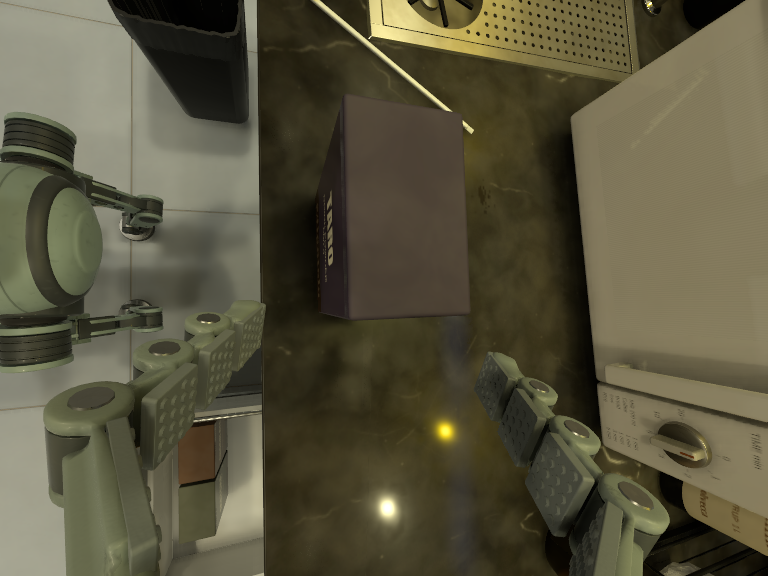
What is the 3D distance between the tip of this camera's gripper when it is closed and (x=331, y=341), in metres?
0.19

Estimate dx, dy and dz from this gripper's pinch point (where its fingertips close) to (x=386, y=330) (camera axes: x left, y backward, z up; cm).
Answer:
(-0.7, -20.1, -1.7)

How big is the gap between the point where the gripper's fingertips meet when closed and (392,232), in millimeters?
68

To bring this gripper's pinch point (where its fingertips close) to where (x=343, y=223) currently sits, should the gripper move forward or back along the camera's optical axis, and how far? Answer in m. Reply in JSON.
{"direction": "forward", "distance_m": 0.028}

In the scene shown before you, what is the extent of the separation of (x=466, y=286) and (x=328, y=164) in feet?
0.44

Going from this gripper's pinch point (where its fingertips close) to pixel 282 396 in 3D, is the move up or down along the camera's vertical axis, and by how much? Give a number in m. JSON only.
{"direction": "down", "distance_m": 0.078}

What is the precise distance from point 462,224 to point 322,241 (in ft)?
0.43

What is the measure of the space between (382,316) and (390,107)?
118 millimetres

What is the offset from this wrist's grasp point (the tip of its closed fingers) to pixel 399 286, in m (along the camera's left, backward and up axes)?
(-0.013, -0.027, 0.031)

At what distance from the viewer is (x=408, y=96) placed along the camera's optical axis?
37.0cm

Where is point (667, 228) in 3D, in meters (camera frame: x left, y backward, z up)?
(-0.291, -0.321, 0.061)

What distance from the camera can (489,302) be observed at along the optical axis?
0.39 metres

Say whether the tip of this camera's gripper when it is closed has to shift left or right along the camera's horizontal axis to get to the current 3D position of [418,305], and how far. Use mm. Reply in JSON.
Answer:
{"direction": "right", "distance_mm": 24}

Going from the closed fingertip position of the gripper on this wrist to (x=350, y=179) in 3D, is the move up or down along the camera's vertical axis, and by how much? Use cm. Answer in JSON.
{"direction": "up", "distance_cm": 8.9}

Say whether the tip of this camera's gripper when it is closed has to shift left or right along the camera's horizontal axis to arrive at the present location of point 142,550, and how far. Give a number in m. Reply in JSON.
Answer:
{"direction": "left", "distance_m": 0.032}

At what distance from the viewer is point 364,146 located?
171 mm

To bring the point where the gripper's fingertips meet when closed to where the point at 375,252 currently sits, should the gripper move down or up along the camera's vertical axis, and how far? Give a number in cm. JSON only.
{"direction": "up", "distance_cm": 5.0}

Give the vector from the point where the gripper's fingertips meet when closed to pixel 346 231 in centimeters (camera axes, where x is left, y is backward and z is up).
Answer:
(1.6, -2.1, 6.1)

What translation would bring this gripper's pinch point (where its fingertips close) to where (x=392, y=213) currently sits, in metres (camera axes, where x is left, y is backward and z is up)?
(-0.009, -0.028, 0.072)

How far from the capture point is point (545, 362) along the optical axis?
1.348 ft
